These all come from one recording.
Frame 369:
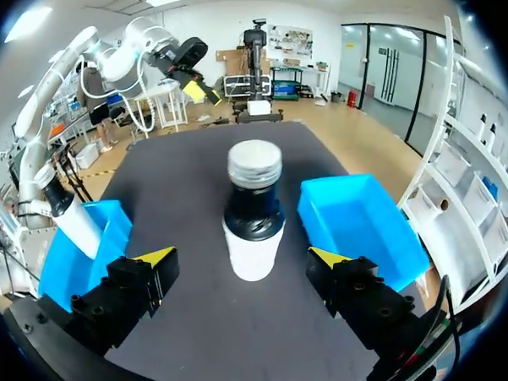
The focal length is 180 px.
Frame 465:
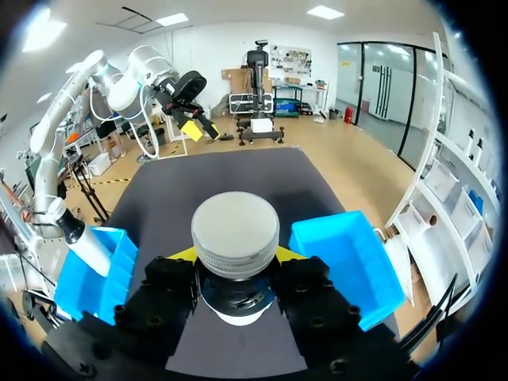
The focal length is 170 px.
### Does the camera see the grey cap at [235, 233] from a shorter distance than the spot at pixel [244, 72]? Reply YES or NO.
YES

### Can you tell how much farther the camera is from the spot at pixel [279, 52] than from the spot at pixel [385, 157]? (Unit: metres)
0.95

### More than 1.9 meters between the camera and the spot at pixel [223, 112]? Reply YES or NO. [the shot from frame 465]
YES

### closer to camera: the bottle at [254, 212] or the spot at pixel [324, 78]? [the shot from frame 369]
bottle at [254, 212]

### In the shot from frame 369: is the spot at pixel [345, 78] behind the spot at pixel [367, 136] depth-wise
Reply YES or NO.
YES

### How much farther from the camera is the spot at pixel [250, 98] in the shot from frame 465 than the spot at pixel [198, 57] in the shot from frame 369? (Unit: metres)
2.81

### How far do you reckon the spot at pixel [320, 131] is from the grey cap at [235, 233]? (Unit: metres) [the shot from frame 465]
3.26

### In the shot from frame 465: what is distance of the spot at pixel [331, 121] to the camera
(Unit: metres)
3.32

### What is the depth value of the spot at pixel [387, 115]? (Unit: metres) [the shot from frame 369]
2.59

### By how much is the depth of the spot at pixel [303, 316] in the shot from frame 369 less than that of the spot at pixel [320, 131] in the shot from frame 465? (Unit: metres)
2.61

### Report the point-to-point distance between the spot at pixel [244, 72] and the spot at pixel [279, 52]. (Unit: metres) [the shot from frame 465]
1.11

